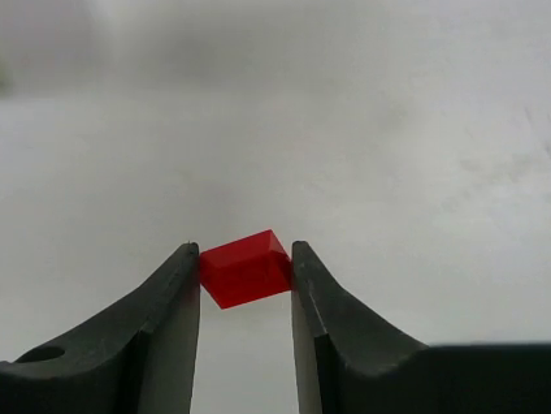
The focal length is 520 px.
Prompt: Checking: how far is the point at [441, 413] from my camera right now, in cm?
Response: 3 cm

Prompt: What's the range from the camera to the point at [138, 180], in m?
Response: 0.23 m

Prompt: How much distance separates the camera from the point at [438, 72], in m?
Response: 0.20 m

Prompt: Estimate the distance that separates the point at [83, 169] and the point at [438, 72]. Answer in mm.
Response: 156 mm

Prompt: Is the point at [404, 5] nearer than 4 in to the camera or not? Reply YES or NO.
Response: NO

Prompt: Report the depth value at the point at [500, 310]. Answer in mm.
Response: 244 mm

